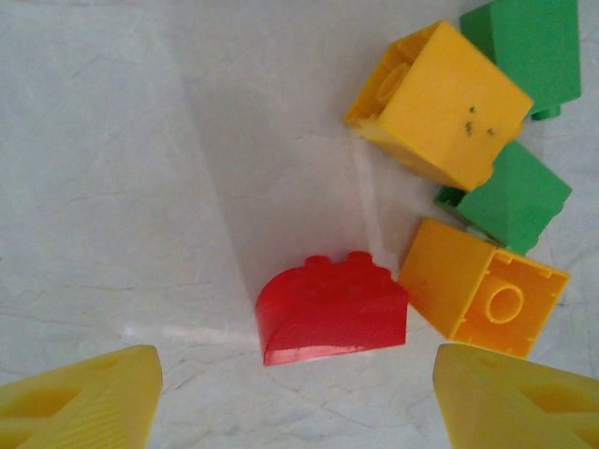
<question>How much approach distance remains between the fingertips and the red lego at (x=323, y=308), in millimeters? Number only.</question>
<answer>25</answer>
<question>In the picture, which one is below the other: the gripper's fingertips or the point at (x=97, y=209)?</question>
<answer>the gripper's fingertips</answer>
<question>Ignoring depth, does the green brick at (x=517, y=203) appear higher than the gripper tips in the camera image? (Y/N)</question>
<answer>Y</answer>
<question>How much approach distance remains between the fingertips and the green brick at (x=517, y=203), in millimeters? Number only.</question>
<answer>55</answer>
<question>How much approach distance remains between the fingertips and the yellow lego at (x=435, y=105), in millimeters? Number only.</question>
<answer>38</answer>
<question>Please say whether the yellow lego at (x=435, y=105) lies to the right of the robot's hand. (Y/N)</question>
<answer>Y</answer>
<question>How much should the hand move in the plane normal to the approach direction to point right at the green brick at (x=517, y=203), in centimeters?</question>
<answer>8.1 right; 2.1 up</answer>
